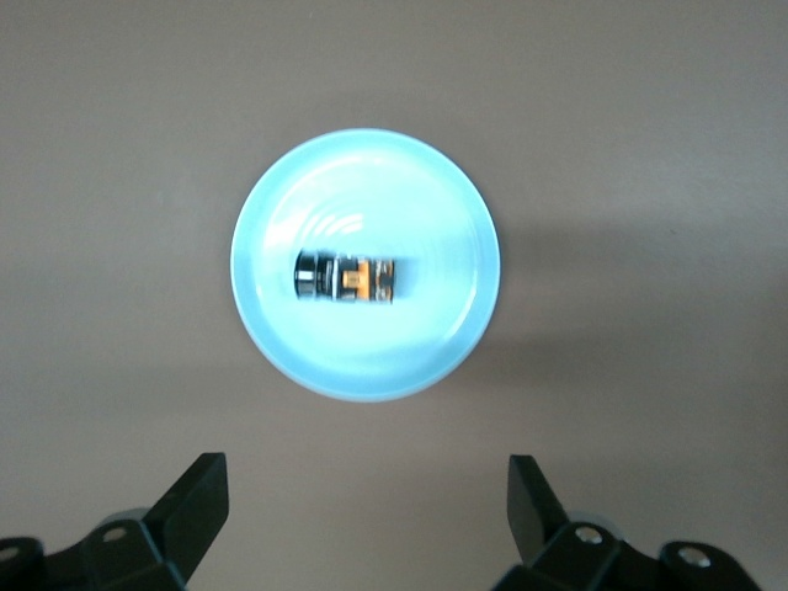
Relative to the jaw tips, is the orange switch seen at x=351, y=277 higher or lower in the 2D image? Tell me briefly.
In the 2D image, the orange switch seen at x=351, y=277 appears higher than the jaw tips.
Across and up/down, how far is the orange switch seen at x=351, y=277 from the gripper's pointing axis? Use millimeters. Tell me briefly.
Shift 20 millimeters to the left and 64 millimeters up.
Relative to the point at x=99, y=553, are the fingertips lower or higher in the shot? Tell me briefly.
In the shot, the fingertips appear higher than the point at x=99, y=553.
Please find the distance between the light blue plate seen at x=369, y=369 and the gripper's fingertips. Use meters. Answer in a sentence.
The Euclidean distance from the gripper fingertips to the light blue plate seen at x=369, y=369 is 0.186 meters.
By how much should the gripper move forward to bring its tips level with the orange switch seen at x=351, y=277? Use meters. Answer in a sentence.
Only counting the approach direction, the orange switch seen at x=351, y=277 is forward of the fingertip plane by 0.152 meters.
